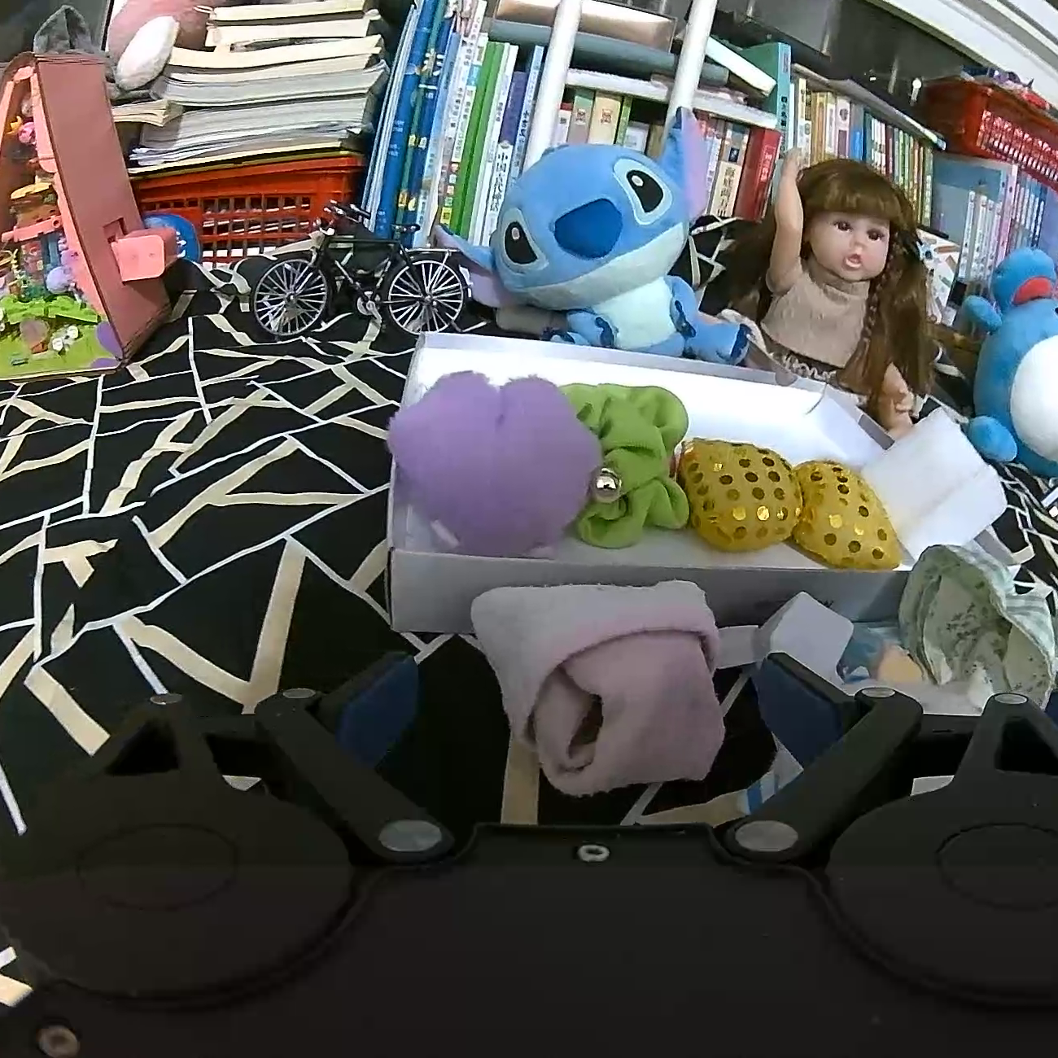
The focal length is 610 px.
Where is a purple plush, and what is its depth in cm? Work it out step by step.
Pixel: (494, 465)
Edges: (436, 382), (559, 539)
Apparent size = √((559 − 436)² + (539 − 382)²) = 199 px
Actual size ≈ 7.7 cm
Depth = focal length × actual size / apparent size = 610 × 7.7 / 199 = 23.6 cm
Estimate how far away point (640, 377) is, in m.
0.404
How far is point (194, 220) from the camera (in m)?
0.394
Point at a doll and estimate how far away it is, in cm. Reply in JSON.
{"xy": [832, 281], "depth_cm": 45.4}
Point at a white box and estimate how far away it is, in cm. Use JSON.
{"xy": [801, 420], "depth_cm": 43.6}
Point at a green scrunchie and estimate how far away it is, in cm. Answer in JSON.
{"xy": [638, 424], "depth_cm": 25.9}
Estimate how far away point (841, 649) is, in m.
0.198
